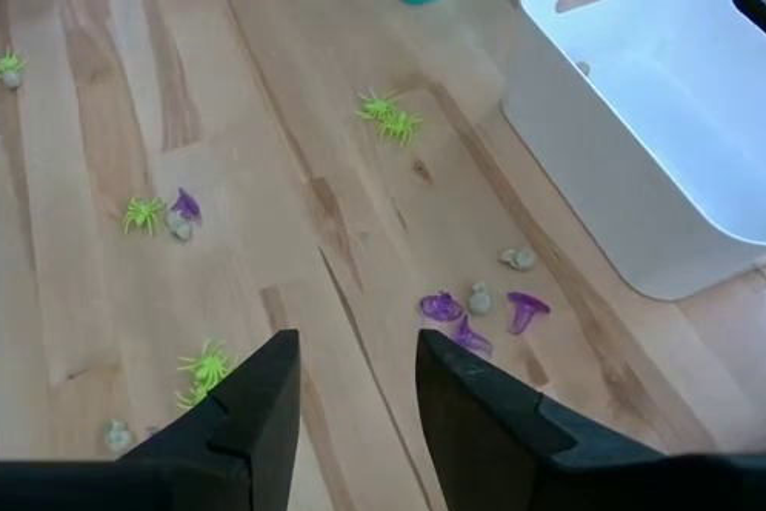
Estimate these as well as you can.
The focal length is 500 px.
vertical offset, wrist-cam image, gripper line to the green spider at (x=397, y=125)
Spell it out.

up by three centimetres

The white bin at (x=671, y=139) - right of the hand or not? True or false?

true

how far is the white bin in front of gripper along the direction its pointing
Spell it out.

twenty-four centimetres

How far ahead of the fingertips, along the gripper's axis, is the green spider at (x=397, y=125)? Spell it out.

twenty-seven centimetres

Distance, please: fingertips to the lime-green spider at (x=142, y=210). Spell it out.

twenty-seven centimetres

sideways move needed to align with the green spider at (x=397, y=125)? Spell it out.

right by four centimetres

